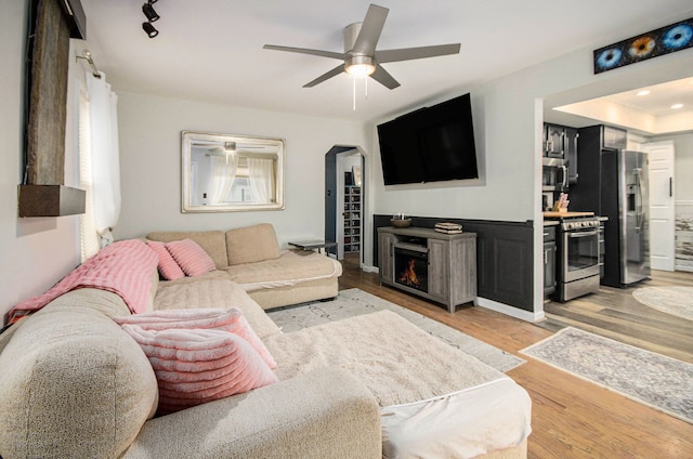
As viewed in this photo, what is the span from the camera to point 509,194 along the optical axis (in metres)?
3.44

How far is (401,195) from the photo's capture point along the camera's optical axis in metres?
4.95

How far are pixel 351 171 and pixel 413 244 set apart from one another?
11.9 ft

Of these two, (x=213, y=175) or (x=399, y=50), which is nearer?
(x=399, y=50)

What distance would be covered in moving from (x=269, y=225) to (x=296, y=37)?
2474mm

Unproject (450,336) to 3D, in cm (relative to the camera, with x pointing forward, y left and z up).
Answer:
(288, -91, -93)

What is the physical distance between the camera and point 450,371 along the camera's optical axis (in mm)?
1321

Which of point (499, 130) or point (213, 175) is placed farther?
point (213, 175)

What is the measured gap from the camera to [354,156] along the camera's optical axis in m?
7.34

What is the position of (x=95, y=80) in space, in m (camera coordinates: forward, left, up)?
(2.48, 1.89, 1.12)

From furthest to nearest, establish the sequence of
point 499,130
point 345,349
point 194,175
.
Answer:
1. point 194,175
2. point 499,130
3. point 345,349

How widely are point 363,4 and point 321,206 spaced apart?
3210 millimetres

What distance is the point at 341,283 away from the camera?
4.91 m

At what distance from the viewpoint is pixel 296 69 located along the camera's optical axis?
315cm

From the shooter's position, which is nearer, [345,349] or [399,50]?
[345,349]

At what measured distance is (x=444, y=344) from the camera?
5.08ft

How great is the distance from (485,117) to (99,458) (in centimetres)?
399

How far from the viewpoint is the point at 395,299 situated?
4.04 meters

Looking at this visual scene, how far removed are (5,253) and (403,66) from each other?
3.07 m

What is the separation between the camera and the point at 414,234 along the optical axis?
4.02 metres

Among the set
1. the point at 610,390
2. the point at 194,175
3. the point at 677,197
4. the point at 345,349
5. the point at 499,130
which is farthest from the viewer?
the point at 677,197

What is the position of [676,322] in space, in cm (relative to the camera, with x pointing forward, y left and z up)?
(317, -318, -89)

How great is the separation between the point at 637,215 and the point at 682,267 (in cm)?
186
